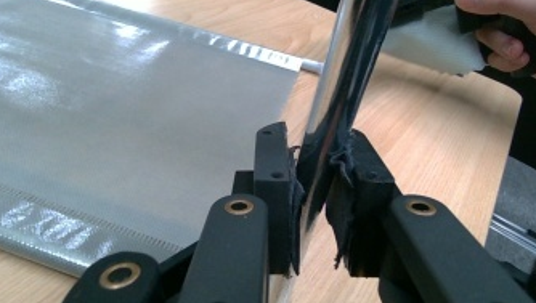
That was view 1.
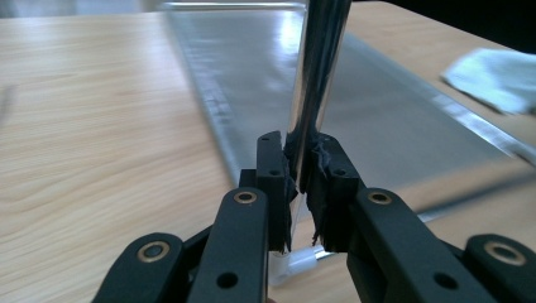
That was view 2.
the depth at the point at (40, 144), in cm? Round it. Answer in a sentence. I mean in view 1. The point at (40, 144) sits about 20 centimeters away.
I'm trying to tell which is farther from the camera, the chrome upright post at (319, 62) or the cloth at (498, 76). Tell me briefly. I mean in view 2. The cloth.
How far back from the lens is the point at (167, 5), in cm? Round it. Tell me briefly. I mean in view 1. Roughly 41 centimeters.
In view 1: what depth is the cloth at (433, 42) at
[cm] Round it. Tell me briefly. About 33 centimeters from the camera.
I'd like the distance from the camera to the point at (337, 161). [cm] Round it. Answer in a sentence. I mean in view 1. It's 9 centimeters away.
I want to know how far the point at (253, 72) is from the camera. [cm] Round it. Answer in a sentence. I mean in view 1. It's about 32 centimeters away.
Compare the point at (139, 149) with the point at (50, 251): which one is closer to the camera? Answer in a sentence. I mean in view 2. The point at (50, 251) is nearer the lens.
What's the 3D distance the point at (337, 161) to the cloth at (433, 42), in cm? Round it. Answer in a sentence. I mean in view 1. I get 30 centimeters.
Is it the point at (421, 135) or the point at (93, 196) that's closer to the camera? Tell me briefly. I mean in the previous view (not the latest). The point at (93, 196), I think.
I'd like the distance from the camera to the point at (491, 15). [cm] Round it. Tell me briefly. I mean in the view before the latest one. Looks like 29 centimeters.
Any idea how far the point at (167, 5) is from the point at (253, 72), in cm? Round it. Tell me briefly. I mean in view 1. Roughly 17 centimeters in a straight line.
